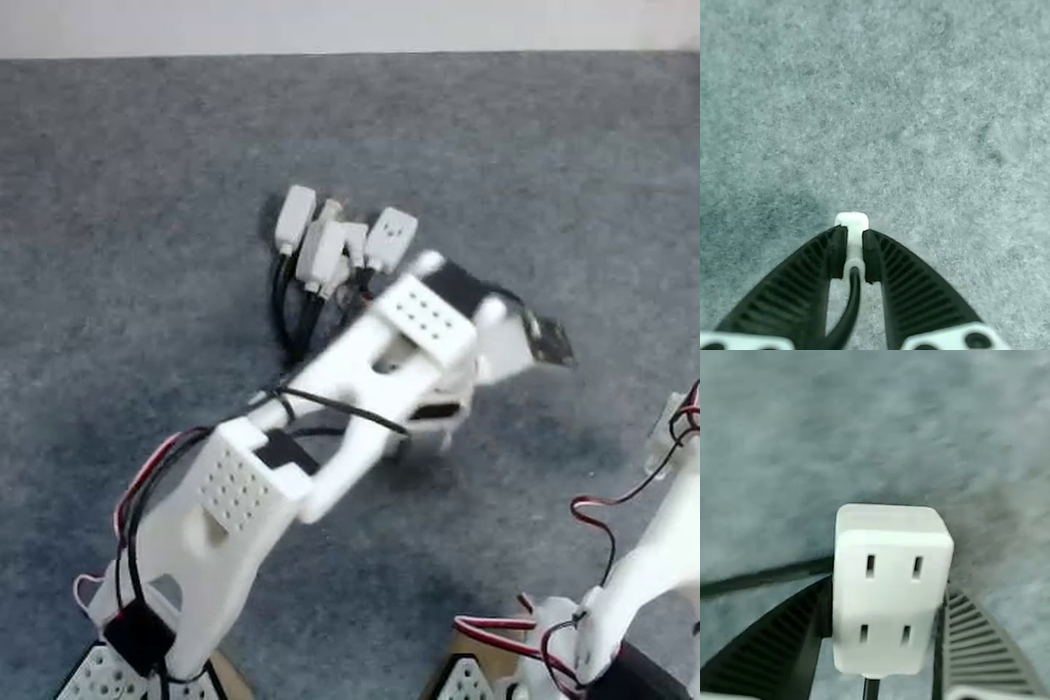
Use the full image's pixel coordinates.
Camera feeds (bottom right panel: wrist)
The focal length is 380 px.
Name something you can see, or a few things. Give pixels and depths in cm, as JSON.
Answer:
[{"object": "white outlet socket", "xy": [891, 559], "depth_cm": 9.9}]

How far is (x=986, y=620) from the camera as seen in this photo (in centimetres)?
10.2

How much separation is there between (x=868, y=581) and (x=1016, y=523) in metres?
0.051

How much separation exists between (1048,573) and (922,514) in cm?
5.7

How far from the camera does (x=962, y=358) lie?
89 millimetres

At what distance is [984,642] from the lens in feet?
0.308

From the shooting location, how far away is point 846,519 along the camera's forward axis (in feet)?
0.331

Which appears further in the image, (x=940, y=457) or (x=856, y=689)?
(x=856, y=689)

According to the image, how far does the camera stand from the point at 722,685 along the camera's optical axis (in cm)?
7.8

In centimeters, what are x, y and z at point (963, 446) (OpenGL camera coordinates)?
(2.3, 2.1, -10.2)

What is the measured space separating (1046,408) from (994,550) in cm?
4.5

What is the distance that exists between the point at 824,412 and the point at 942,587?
56 millimetres

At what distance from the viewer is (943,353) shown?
88 mm

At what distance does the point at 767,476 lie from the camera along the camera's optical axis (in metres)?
0.098

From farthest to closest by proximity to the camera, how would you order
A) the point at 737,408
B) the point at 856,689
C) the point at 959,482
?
the point at 856,689 → the point at 959,482 → the point at 737,408

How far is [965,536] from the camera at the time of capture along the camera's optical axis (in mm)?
119

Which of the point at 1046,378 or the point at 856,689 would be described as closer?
the point at 1046,378

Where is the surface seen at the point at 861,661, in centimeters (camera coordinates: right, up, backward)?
(-0.4, -4.3, -11.8)
